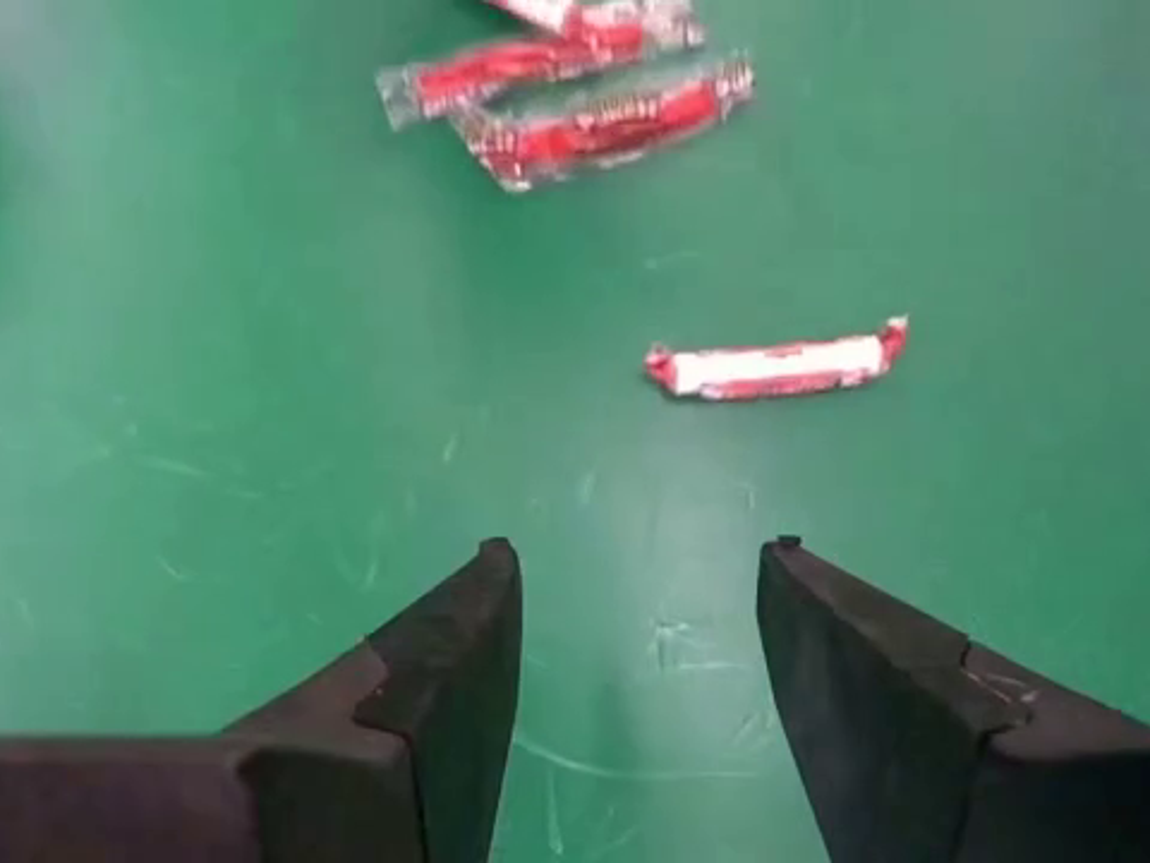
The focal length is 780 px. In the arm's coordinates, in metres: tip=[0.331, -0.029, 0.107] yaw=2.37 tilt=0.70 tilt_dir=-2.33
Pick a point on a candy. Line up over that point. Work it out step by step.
Candy: at (801, 367)
Going straight down, the gripper lands at: (615, 649)
Offset right in the image ≈ 0.056 m
Offset up in the image ≈ 0.079 m
Image right, in the arm's axes = (cos(yaw), sin(yaw)) = (cos(2.37), sin(2.37)) = (-0.717, 0.697)
Image up, in the arm's axes = (-sin(yaw), cos(yaw)) = (-0.697, -0.717)
Move = offset right · image right + offset up · image up = 0.056 · (-0.717, 0.697) + 0.079 · (-0.697, -0.717) = (-0.095, -0.018) m
New position = tip + move = (0.331, -0.029) + (-0.095, -0.018) = (0.236, -0.047) m
Length of the move = √((-0.095)² + (-0.018)²) = 0.097 m
Lined up before moving (within 0.02 m)? 0.097 ≥ 0.02, so no
